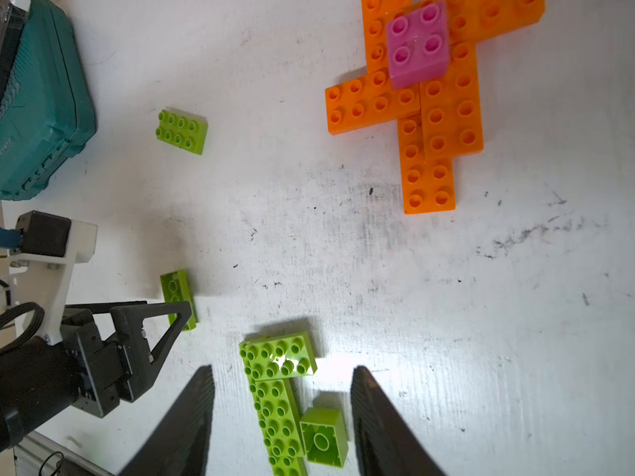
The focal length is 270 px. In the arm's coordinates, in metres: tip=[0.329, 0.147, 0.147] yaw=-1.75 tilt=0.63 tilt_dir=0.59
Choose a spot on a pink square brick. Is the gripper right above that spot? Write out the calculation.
Pink square brick: at (417, 45)
Going straight down, the gripper lands at: (361, 294)
Gap right in the picture ~ 0.040 m
Gap up in the picture ~ 0.158 m
Picture right, in the arm's axes = (cos(yaw), sin(yaw)) = (cos(-1.75), sin(-1.75)) = (-0.178, -0.984)
Picture up, in the arm's axes = (-sin(yaw), cos(yaw)) = (0.984, -0.178)
Move = gap right * picture right + gap up * picture up = 0.040 * (-0.178, -0.984) + 0.158 * (0.984, -0.178) = (0.148, -0.067) m
New position = tip + move = (0.329, 0.147) + (0.148, -0.067) = (0.477, 0.080) m
Length of the move = sqrt(0.148**2 + (-0.067)**2) = 0.162 m
Lined up (within 0.02 m)? 0.162 >= 0.02, so no
